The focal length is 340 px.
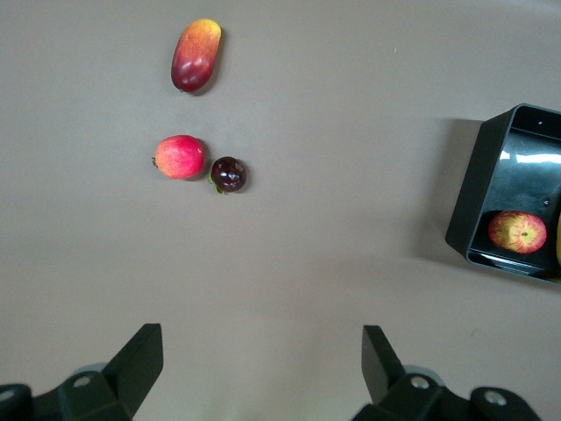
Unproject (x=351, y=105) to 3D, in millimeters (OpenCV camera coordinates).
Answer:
(117, -187, 586)

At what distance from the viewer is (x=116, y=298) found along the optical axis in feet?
2.16

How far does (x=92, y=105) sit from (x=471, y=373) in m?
0.86

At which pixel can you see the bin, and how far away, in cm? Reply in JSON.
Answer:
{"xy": [477, 189], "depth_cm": 52.9}

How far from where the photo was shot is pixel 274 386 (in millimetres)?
664

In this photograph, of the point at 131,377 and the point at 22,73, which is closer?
the point at 131,377

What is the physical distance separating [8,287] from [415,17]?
0.90 meters

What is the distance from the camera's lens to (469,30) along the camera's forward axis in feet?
1.84

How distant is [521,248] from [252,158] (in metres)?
0.47

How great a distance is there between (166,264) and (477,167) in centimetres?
57.1

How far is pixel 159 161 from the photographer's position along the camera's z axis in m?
0.56

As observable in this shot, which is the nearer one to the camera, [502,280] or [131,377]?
[131,377]

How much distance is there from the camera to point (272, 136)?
59.9 centimetres

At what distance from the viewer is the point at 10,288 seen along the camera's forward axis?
2.177 feet

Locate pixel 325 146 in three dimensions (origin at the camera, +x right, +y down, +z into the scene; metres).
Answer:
(0.074, -0.118, 0.597)

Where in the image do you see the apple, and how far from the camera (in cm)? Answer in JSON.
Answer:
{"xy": [516, 233], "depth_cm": 53.4}

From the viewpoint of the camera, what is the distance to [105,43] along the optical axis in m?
0.59

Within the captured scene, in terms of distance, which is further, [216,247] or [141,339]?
[216,247]

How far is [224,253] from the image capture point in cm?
63.4
